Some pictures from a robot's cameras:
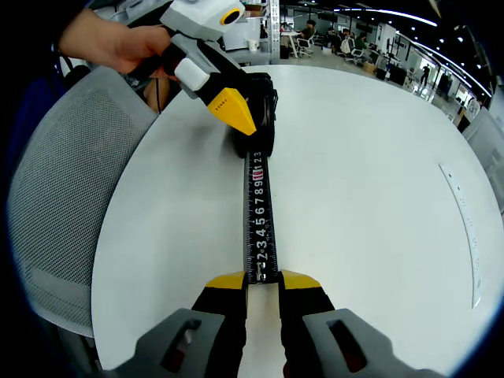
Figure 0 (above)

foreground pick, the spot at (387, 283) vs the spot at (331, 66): the spot at (387, 283)
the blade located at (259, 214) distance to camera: 14.0 cm
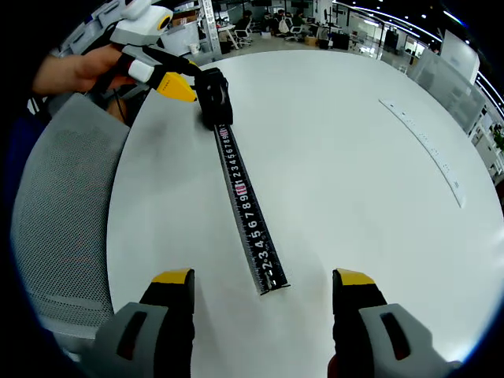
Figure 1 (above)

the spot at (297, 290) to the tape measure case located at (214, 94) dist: 25.7 cm
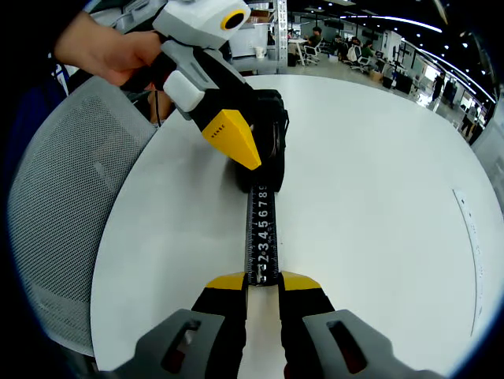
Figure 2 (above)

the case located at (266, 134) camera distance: 13.5 cm
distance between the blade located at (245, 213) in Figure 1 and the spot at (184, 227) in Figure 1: 7.2 cm
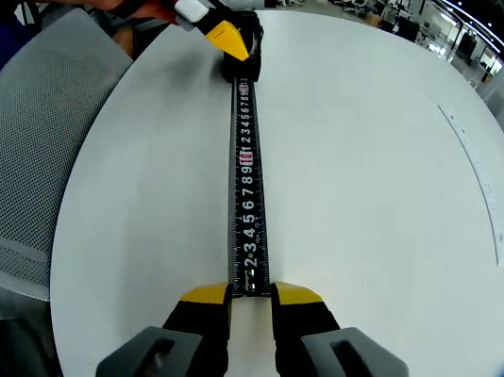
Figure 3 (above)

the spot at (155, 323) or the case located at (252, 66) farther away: the case located at (252, 66)
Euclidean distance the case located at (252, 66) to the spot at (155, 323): 26.9 cm
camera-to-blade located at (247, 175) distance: 14.7 cm
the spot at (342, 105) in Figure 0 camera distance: 26.1 cm
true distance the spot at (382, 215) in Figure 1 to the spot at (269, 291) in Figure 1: 14.8 cm
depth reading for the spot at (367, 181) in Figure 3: 16.0 cm
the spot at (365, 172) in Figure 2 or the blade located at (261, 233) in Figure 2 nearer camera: the blade located at (261, 233) in Figure 2
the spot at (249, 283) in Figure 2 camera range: 10.7 cm
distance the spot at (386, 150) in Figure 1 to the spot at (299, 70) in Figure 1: 30.5 cm
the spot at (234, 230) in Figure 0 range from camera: 14.9 cm
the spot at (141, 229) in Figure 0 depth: 15.3 cm
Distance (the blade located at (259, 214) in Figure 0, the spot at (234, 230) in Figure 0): 3.0 cm
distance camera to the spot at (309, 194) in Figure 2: 16.7 cm
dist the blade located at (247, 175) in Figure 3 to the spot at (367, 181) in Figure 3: 10.9 cm
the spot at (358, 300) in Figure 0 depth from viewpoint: 10.4 cm
